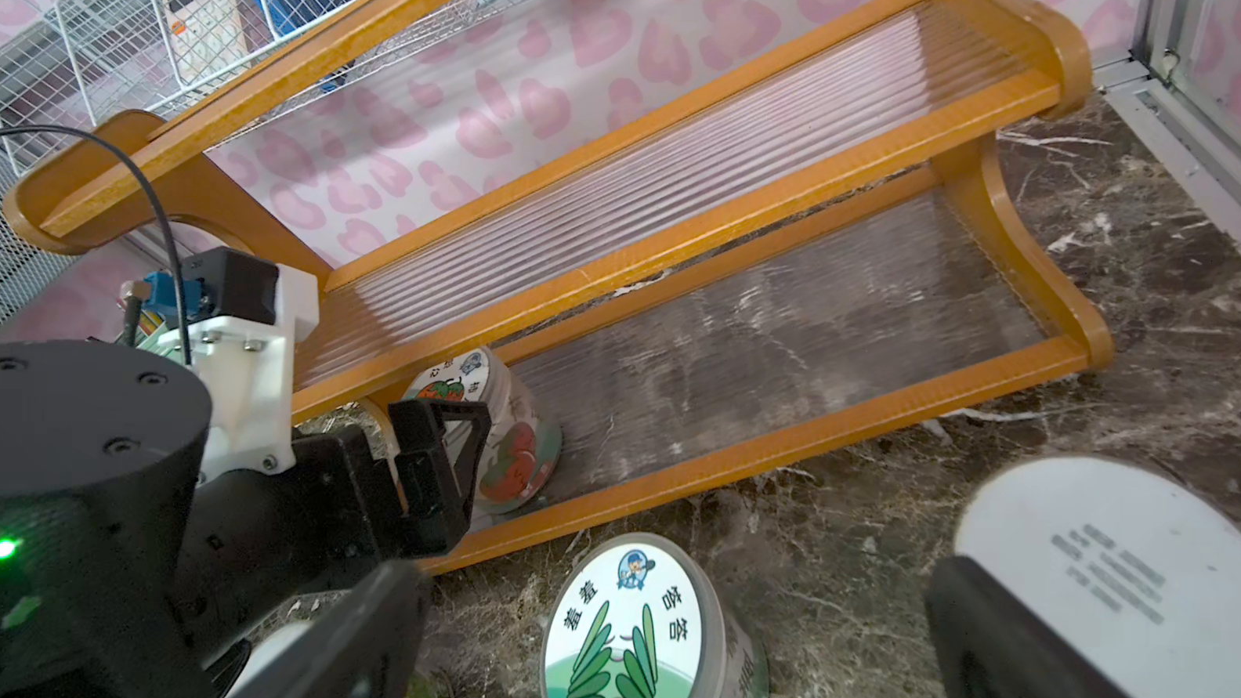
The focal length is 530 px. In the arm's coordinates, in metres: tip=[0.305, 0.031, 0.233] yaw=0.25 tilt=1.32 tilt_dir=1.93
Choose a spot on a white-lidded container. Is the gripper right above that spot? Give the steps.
White-lidded container: at (1128, 600)
Going straight down, the gripper lands: below the picture
Gap right in the picture ≈ 0.102 m
Gap up in the picture ≈ 0.026 m
Picture right, in the arm's axes = (cos(yaw), sin(yaw)) = (cos(0.25), sin(0.25)) = (0.969, 0.247)
Picture up, in the arm's axes = (-sin(yaw), cos(yaw)) = (-0.247, 0.969)
Move = gap right × picture right + gap up × picture up = 0.102 × (0.969, 0.247) + 0.026 × (-0.247, 0.969) = (0.092, 0.050) m
Goal = tip + move = (0.305, 0.031) + (0.092, 0.050) = (0.397, 0.081) m
Distance to move = √(0.092² + 0.050²) = 0.105 m
Lined up (within 0.02 m)? 0.105 ≥ 0.02, so no
